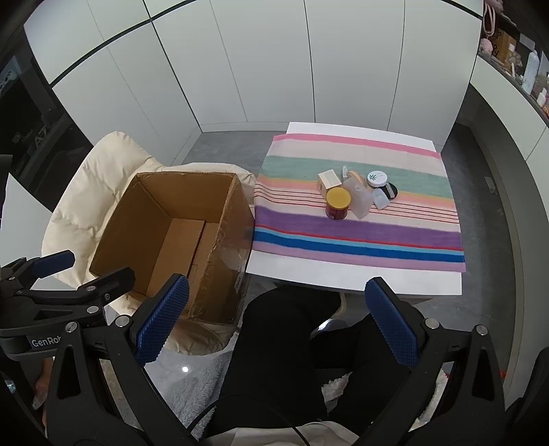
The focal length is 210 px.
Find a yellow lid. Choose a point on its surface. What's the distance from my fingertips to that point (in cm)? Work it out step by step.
Where the fingertips would meet: at (277, 274), depth ~ 12.9 cm
Yellow lid: at (338, 197), depth ~ 45.8 cm
Ahead = object depth - fingertip depth = 45.8 - 12.9 = 32.9 cm
Right of the fingertips ~ 14.0 cm
Down from the fingertips ~ -7.9 cm
Straight-line distance = sqrt(ahead**2 + right**2 + down**2) = sqrt(32.9**2 + 14.0**2 + (-7.9)**2) = 36.6 cm
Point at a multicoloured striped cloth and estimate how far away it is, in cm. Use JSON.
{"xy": [416, 233], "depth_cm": 44.5}
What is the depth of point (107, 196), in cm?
51.9
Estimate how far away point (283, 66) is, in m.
0.94
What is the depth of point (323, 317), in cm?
44.3
